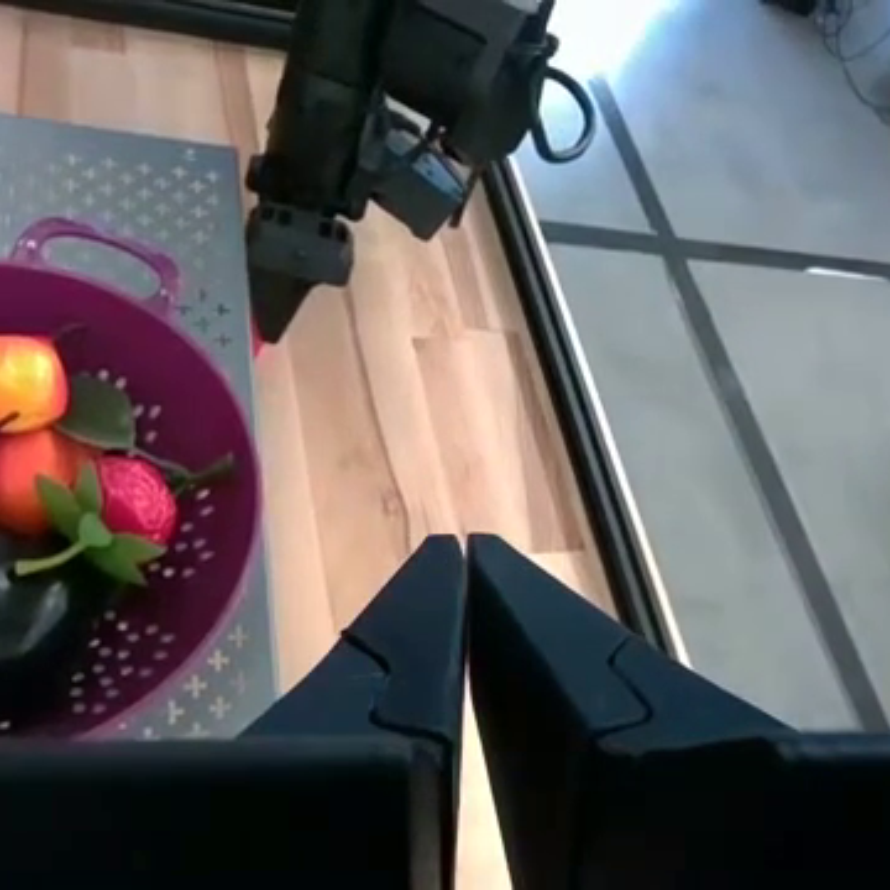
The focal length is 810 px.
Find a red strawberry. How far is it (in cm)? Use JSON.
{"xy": [137, 493], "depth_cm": 22.3}
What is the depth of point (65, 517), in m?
0.219
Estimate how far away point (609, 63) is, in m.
2.632
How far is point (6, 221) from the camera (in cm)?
34.2
